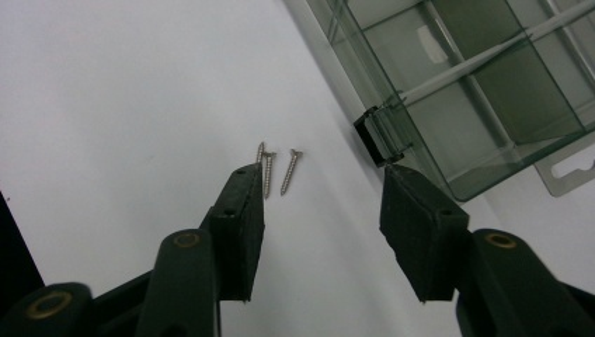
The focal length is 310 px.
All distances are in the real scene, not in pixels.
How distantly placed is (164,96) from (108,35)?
0.150 ft

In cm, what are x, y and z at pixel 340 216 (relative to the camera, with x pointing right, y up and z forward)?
(2.3, -2.5, 15.9)

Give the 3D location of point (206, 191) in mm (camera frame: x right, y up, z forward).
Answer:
(-46, -12, 158)

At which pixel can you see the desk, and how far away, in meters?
(105, 106), 0.160 meters

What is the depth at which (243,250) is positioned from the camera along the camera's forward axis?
0.072m

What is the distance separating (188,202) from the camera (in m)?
0.157

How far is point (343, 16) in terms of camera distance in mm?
130

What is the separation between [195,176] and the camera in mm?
158

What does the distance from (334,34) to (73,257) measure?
17.2 centimetres

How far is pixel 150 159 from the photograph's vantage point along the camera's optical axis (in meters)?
0.158

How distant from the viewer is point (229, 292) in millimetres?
74

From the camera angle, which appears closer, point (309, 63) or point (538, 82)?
point (538, 82)

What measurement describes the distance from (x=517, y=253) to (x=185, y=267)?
69 mm

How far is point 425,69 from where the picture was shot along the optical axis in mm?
167

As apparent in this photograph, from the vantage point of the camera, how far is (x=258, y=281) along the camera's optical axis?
0.506 feet

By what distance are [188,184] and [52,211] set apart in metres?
0.070

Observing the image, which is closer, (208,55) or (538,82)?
(538,82)
